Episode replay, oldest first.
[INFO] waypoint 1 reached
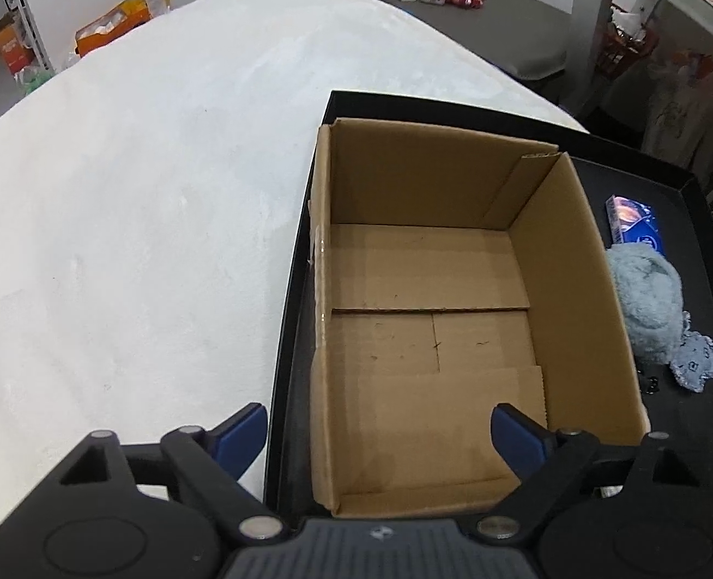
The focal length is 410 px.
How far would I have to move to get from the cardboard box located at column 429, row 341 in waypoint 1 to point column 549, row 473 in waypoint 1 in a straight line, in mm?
Roughly 184 mm.
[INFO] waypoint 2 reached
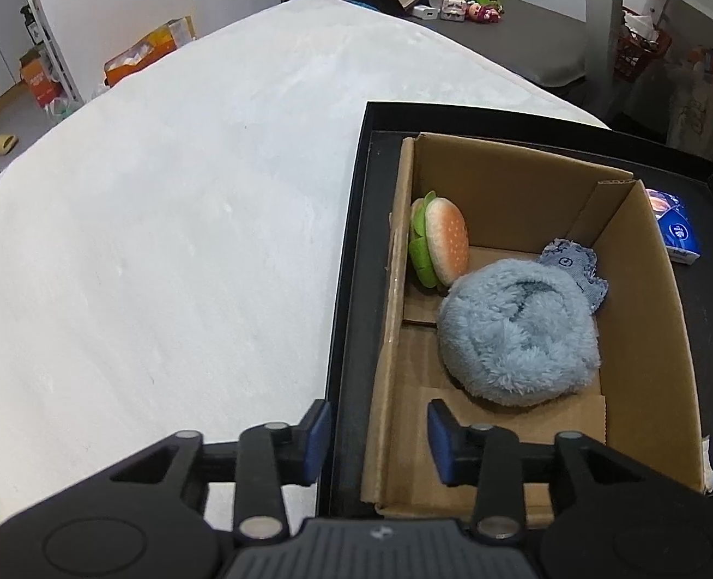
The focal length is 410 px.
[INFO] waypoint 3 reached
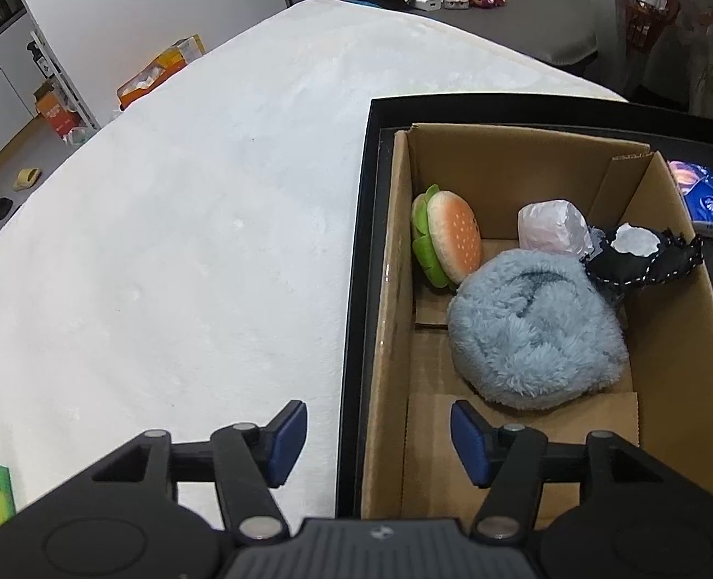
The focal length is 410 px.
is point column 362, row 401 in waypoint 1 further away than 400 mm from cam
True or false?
False.
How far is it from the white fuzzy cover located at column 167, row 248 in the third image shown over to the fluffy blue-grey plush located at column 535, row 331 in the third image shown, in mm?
Roughly 299 mm.
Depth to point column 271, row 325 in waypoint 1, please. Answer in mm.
Roughly 259 mm.
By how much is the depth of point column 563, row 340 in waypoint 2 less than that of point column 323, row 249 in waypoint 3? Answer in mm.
111 mm.
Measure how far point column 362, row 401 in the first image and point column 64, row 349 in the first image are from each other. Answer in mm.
Roughly 221 mm.
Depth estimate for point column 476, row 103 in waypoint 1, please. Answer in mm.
Roughly 378 mm.
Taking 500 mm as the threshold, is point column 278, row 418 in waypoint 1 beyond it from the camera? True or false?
False.
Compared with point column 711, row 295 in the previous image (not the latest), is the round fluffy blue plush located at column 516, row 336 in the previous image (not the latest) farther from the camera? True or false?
False.
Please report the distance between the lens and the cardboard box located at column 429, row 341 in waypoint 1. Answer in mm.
Roughly 255 mm.
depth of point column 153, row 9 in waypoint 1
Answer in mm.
Roughly 996 mm.
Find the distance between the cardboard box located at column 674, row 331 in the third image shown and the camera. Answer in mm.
Roughly 154 mm.
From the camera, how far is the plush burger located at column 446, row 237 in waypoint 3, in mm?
Roughly 209 mm.
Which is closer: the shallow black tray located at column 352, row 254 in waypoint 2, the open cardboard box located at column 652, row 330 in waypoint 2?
The open cardboard box.
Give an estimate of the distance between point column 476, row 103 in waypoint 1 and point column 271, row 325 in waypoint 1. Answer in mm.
Roughly 305 mm.
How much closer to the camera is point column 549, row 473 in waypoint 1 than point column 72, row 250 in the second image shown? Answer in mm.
246 mm.
